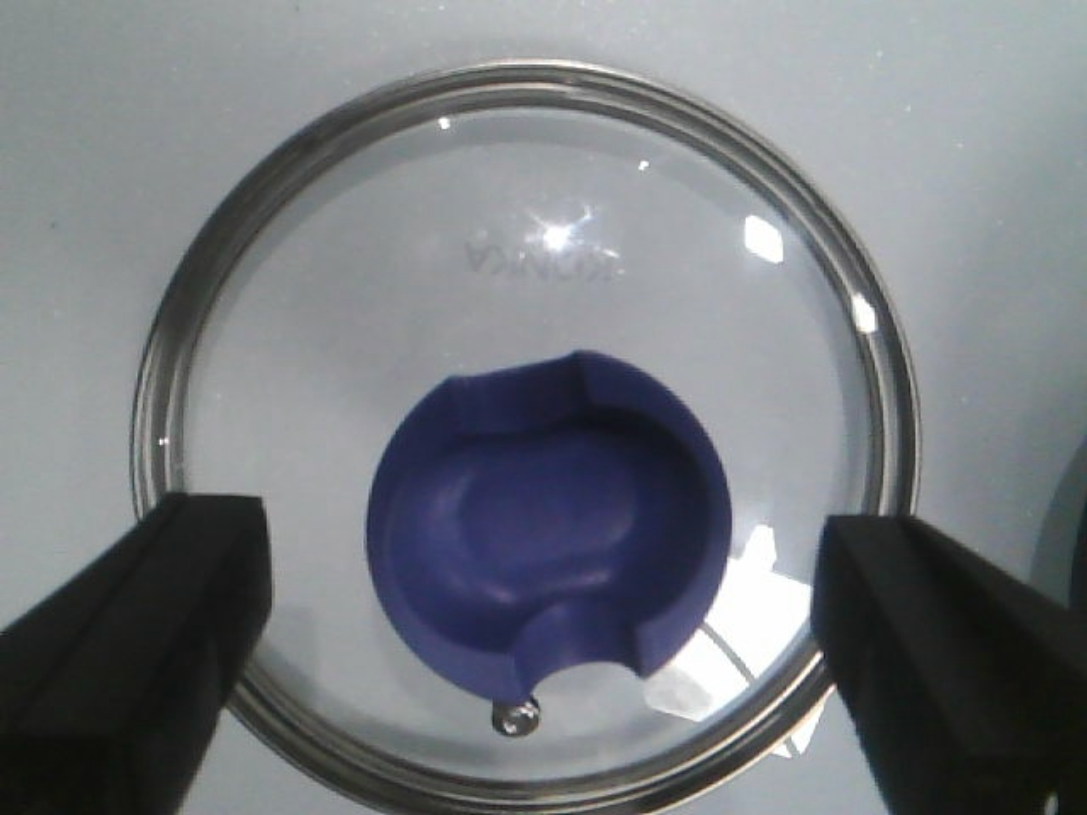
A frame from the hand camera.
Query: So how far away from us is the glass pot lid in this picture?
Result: 0.190 meters
